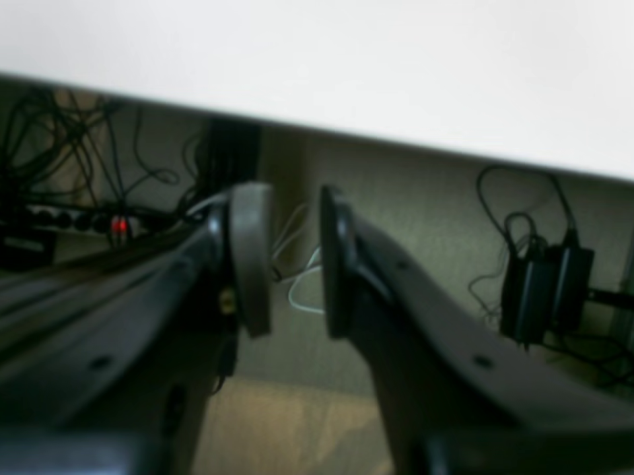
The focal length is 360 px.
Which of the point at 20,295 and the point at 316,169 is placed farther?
the point at 316,169

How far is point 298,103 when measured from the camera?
126 millimetres

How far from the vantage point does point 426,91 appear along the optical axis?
129mm

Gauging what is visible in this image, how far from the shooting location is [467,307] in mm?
945

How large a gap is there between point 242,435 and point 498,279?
2.543 ft

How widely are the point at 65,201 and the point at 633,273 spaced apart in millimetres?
1405

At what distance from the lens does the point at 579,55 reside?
0.434ft

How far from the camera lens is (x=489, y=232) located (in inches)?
36.74

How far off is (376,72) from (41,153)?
0.938m

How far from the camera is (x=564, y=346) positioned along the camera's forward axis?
96.9 centimetres

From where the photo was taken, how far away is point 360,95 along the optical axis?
5.02 inches

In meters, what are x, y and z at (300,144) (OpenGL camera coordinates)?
(-0.041, 0.224, -0.867)

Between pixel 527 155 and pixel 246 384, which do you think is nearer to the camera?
pixel 527 155

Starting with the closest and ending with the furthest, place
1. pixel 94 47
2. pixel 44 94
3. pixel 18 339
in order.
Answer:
pixel 94 47 → pixel 18 339 → pixel 44 94

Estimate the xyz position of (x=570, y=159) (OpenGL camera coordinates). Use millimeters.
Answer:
(91, 28, -135)

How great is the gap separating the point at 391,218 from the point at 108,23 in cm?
82.9

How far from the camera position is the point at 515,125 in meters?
0.133

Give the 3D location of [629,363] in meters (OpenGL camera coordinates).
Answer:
(0.807, -0.326, -0.982)

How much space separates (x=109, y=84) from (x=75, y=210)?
78.6cm

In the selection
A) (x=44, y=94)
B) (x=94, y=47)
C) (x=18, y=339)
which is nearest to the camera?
(x=94, y=47)

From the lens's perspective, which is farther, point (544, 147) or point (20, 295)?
point (20, 295)

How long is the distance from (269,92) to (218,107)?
18mm

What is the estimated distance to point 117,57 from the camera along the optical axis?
0.118m
